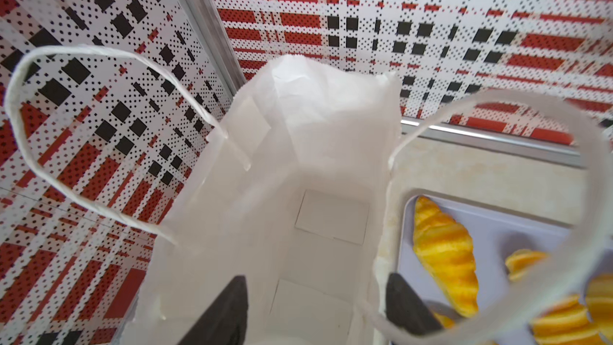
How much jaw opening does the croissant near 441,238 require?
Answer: 0.072 m
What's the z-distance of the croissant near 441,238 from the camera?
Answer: 0.332 m
